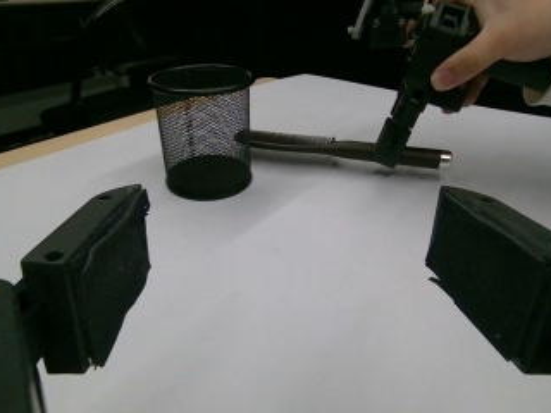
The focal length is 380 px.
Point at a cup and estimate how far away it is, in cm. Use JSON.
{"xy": [200, 92], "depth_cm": 27.9}
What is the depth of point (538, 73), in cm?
29.5
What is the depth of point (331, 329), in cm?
21.9
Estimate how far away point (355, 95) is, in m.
0.616
